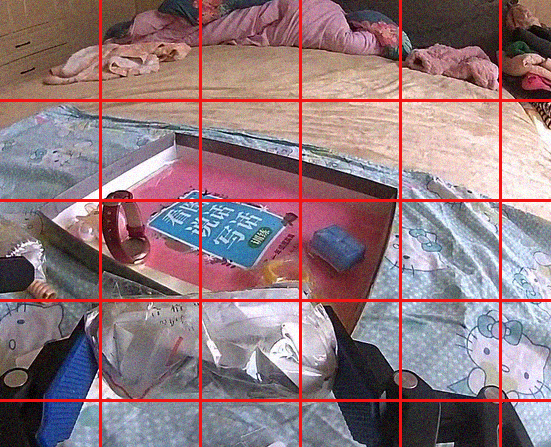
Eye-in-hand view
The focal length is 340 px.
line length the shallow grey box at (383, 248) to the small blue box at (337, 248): 40 mm
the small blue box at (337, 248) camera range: 281 mm
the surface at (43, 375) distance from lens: 64 mm
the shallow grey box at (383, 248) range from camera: 280 mm
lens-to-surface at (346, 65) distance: 1110 mm
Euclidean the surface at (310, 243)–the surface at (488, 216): 269 mm
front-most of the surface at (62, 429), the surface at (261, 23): The surface at (62, 429)
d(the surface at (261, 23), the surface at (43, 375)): 1599 mm
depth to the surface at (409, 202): 393 mm
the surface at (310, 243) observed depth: 301 mm
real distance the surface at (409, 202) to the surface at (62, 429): 405 mm
